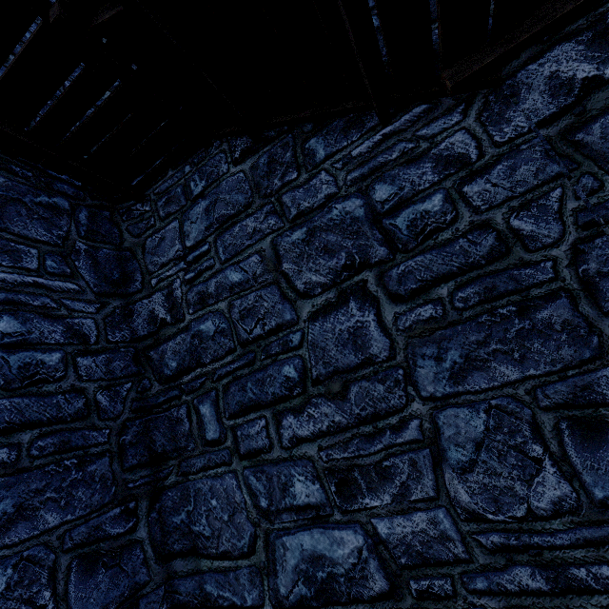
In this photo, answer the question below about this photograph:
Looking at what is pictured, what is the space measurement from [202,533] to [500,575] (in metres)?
2.73

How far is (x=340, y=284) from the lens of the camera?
290 centimetres

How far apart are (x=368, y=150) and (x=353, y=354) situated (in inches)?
77.3

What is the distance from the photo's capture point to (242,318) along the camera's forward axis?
11.0ft

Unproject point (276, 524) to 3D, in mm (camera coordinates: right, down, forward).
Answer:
(-263, 2064, 2854)

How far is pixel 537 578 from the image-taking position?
2.00 metres

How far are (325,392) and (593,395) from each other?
1.90m

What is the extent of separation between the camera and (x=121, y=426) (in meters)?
3.47

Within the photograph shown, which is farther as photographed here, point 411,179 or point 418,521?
point 411,179

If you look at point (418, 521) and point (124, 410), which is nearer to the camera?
point (418, 521)

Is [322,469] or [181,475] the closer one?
[322,469]

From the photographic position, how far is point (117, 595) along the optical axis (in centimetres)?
285

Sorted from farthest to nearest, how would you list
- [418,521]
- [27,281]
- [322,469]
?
[27,281] → [322,469] → [418,521]

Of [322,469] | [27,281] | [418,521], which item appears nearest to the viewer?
[418,521]

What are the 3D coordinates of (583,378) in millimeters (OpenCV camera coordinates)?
(1867, 493, 2035)

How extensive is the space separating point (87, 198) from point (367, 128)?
156 inches

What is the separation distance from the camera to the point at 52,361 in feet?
10.4

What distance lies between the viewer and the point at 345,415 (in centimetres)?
271

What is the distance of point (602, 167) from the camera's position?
84.4 inches

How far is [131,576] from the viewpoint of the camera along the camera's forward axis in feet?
9.84

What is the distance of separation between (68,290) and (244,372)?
7.70ft

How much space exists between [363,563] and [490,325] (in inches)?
85.3

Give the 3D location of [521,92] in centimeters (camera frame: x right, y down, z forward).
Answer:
(174, -169, 244)
